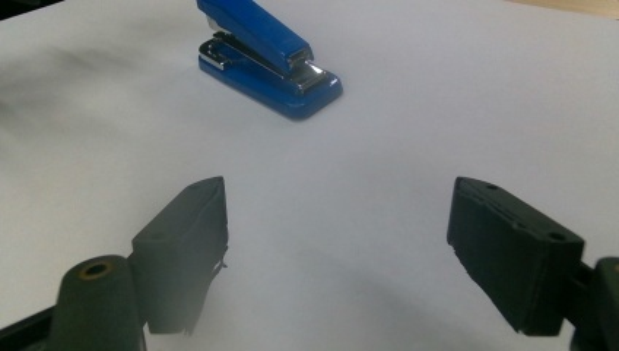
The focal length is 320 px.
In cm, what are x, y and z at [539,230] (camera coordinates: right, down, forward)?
(4.9, 1.2, 6.7)

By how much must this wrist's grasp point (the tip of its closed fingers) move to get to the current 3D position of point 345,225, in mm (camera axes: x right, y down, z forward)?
(9, 19, 46)

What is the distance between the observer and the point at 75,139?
0.227 m

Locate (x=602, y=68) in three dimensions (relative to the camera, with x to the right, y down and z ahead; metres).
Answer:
(0.206, -0.075, 0.221)

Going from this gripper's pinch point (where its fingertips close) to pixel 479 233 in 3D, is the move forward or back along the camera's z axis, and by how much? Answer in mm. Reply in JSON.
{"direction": "back", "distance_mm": 30}

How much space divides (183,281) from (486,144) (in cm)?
18.0

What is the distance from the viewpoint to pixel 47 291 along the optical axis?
0.492ft

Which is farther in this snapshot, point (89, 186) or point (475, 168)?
point (89, 186)

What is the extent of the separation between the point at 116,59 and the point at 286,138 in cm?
21.9

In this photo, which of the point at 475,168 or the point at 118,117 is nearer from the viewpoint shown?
the point at 475,168

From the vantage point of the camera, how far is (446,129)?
19.8cm

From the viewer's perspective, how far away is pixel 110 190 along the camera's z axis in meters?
0.190

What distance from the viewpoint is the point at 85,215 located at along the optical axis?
0.588 ft

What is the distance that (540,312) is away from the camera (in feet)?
0.218

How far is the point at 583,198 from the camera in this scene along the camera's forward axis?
6.08 inches

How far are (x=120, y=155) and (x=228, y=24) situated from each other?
120 mm

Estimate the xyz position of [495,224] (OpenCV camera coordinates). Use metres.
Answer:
(0.045, 0.012, 0.077)

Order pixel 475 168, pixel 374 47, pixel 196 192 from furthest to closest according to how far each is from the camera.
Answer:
pixel 374 47 → pixel 475 168 → pixel 196 192

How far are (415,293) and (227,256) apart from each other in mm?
87

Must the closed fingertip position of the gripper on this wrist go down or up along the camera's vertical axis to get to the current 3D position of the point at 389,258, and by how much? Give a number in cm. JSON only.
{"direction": "down", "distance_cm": 3.1}

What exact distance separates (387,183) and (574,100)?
0.141 metres

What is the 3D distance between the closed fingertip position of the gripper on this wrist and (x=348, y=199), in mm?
58

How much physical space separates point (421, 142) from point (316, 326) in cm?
12.2

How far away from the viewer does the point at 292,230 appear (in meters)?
0.160

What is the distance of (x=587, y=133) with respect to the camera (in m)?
0.183

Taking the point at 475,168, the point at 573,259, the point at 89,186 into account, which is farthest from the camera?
the point at 89,186

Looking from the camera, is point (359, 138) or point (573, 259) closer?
point (573, 259)
